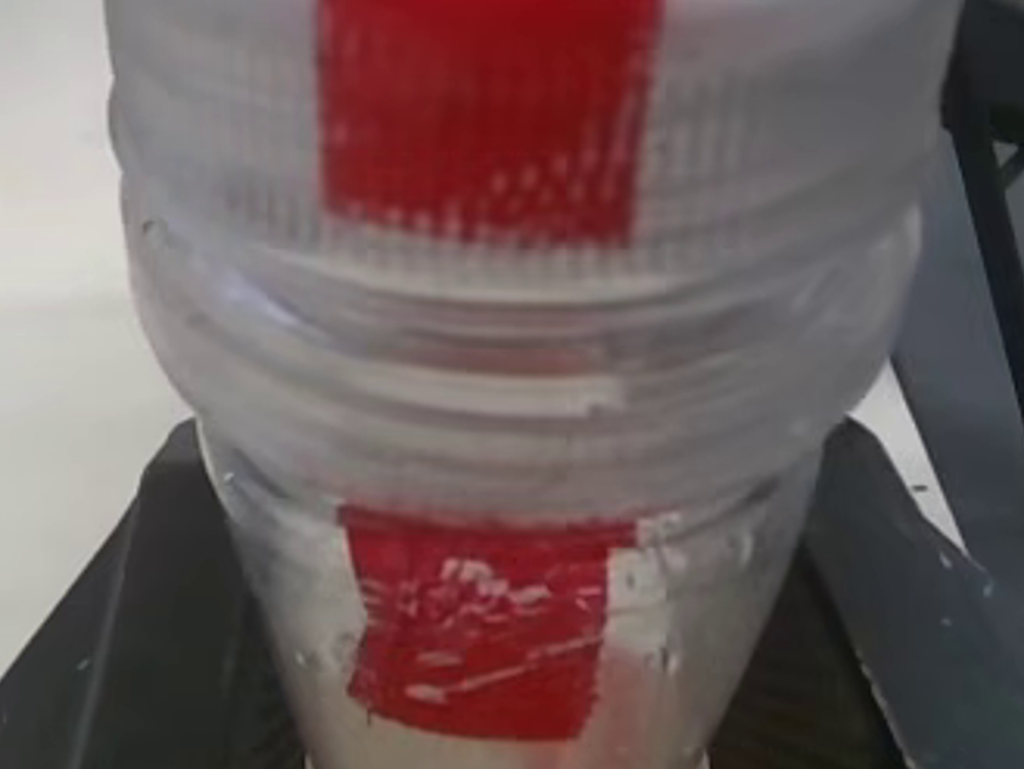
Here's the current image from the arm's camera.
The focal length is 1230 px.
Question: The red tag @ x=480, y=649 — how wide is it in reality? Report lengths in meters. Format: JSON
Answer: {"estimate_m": 0.011}

